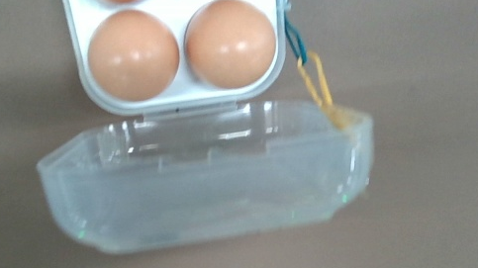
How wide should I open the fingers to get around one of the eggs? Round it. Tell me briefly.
Measured across, one of the eggs comes to 4 cm.

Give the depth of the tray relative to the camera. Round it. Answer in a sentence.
Seen from the camera, the tray lies at a depth of 19 cm.

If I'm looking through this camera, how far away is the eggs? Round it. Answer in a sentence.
The distance from the camera to the eggs is 17 cm.

